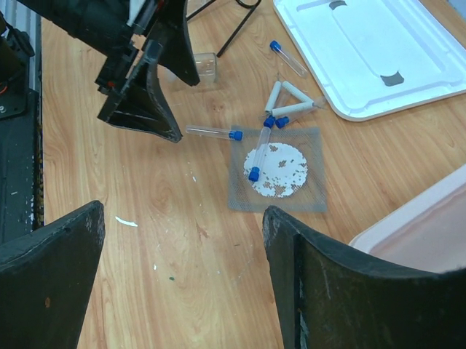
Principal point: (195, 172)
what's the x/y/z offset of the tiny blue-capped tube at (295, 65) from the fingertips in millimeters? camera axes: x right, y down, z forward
(165, -188, 344)
